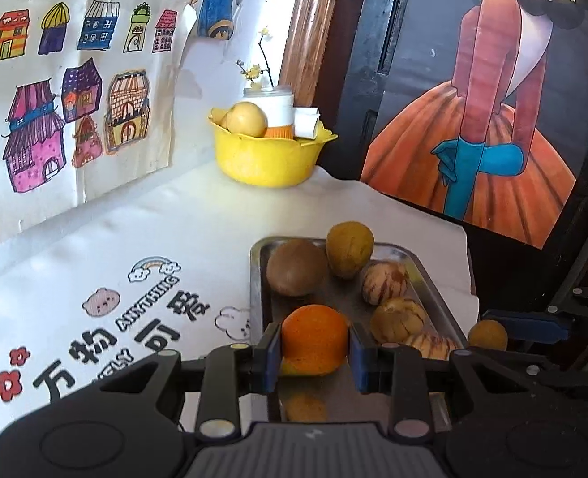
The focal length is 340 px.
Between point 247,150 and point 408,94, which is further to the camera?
point 408,94

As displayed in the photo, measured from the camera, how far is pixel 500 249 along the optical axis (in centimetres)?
83.2

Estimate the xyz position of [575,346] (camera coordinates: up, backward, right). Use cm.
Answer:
(-28.3, -61.7, 75.2)

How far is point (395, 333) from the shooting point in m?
0.264

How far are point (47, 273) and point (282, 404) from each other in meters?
0.270

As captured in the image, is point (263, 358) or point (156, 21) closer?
point (263, 358)

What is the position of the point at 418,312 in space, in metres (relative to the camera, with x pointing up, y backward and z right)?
(-0.063, -0.270, 0.108)

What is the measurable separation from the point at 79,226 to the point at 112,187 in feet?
0.223

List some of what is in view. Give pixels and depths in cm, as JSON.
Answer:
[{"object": "metal tray", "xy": [259, 282], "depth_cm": 32.1}, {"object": "dark painted panel", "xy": [491, 120], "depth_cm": 68.5}, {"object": "brown kiwi", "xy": [296, 267], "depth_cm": 31.2}, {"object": "yellow-green fruit", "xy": [349, 248], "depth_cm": 34.7}, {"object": "yellow bowl", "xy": [267, 161], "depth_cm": 47.9}, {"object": "white printed tablecloth", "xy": [87, 255], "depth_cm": 31.8}]

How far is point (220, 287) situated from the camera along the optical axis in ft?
1.062

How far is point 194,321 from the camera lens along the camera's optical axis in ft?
0.911

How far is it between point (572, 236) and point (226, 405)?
1.073 metres

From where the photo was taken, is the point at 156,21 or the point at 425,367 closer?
the point at 425,367

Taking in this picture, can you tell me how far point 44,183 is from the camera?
282 millimetres

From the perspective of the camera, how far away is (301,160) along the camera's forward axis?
0.501 metres

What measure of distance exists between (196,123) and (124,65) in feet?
0.658

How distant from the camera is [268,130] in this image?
48.8 centimetres

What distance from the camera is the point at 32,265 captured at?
0.278m
